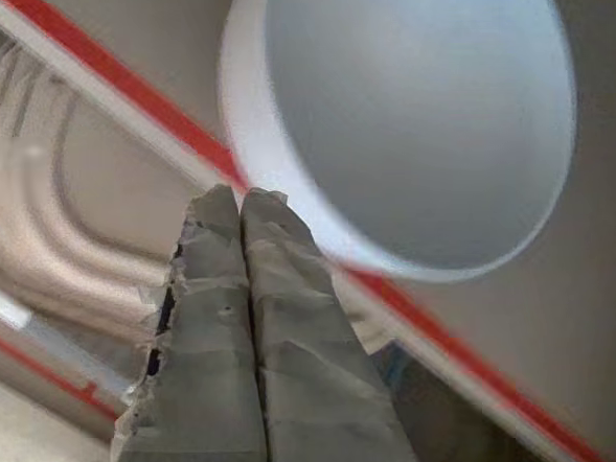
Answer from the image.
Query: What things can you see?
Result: Taped gripper fingers, a pale round container, red stripes, a curved ridged object
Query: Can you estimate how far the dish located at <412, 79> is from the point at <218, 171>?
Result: 74 millimeters
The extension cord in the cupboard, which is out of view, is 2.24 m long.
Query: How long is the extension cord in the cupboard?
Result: 2.24 m
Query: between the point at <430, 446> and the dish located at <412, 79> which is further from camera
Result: The point at <430, 446>
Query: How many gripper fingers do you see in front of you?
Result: I see two gripper fingers.
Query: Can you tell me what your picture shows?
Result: My two tape-wrapped gripper fingers point toward a pale, round, open container beside a slanting red and white stripe, with a curved, ridged object on the left.
